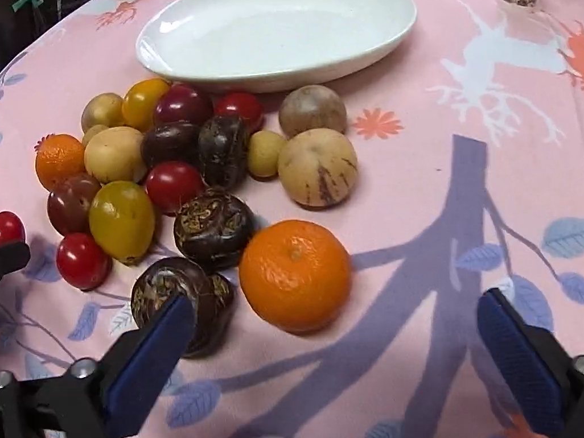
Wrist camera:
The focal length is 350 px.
**Question:** If the aim is to nudge the tomato at (83, 263) so it ends up further from the large orange at (295, 268), should the gripper contact the tomato at (83, 263) on its left or right side from the camera's perspective?
**Answer:** right

**Question:** Looking at the front of a transparency of this image, is the large orange at (295, 268) on the right or left of the tomato at (83, 263)?
**Answer:** right

